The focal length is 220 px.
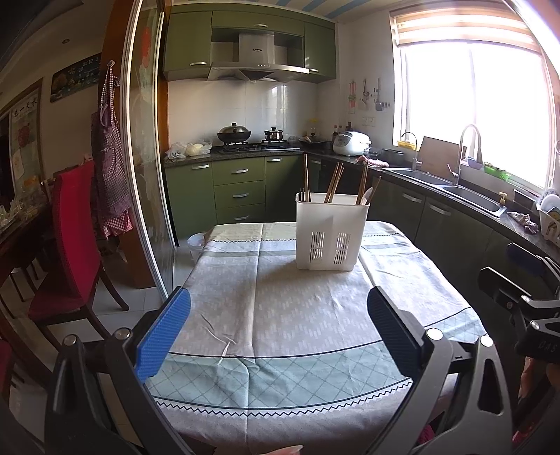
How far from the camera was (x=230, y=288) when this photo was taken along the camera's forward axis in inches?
15.89

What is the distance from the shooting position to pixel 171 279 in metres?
1.31

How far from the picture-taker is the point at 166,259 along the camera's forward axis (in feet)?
4.20

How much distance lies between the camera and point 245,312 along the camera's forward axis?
1.145ft

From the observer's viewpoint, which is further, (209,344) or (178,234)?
(178,234)

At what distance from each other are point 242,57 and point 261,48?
21.5 centimetres

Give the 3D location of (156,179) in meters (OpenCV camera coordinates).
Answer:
(-0.852, -0.347, 1.302)

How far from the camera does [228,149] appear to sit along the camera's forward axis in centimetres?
187.6

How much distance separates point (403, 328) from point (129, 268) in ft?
5.23

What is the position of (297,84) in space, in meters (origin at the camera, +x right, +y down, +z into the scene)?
(0.223, -1.678, 2.088)

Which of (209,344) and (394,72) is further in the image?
(394,72)

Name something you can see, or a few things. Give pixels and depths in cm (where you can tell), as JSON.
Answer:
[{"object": "sink counter", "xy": [466, 196]}, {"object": "glass sliding door", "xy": [147, 175]}, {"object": "red chair", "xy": [74, 242]}, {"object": "pale spoon", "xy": [365, 196], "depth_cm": 41.0}, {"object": "white slotted utensil holder", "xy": [331, 235], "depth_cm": 41.2}]

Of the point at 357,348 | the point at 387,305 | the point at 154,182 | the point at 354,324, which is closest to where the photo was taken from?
the point at 387,305

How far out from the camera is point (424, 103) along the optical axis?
122.7 centimetres

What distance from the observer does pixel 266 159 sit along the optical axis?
1.81 meters

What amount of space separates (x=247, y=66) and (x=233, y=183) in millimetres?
1089

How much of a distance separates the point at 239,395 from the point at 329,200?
0.38 metres

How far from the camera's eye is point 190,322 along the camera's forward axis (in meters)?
0.32
